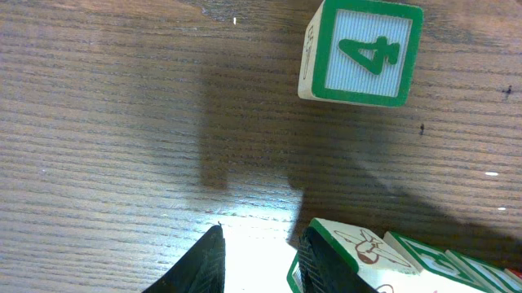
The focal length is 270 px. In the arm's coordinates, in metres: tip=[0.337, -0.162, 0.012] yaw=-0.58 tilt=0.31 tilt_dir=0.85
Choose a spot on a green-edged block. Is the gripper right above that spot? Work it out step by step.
Green-edged block: pixel (495, 280)
Spot straight below the gripper: (258, 215)
Error right in the image ≈ 0.093 m
Error up in the image ≈ -0.019 m
Image right, in the arm's axes = (cos(yaw), sin(yaw)) = (cos(-0.58), sin(-0.58)) = (0.836, -0.548)
Image up, in the arm's axes = (-sin(yaw), cos(yaw)) = (0.548, 0.836)
Move = error right × image right + error up × image up = 0.093 × (0.836, -0.548) + (-0.019) × (0.548, 0.836) = (0.067, -0.067) m
New position = tip + move = (0.337, -0.162) + (0.067, -0.067) = (0.404, -0.229) m
Length of the move = √(0.067² + (-0.067)²) = 0.095 m
Lined up (within 0.02 m)? 0.095 ≥ 0.02, so no
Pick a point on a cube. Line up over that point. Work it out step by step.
Cube: pixel (363, 32)
Spot straight below the gripper: (258, 215)
Error right in the image ≈ 0.029 m
Error up in the image ≈ 0.069 m
Image right, in the arm's axes = (cos(yaw), sin(yaw)) = (cos(-0.58), sin(-0.58)) = (0.836, -0.548)
Image up, in the arm's axes = (-sin(yaw), cos(yaw)) = (0.548, 0.836)
Move = error right × image right + error up × image up = 0.029 × (0.836, -0.548) + 0.069 × (0.548, 0.836) = (0.062, 0.042) m
New position = tip + move = (0.337, -0.162) + (0.062, 0.042) = (0.399, -0.120) m
Length of the move = √(0.062² + 0.042²) = 0.075 m
Lined up already (within 0.02 m)? 0.075 ≥ 0.02, so no
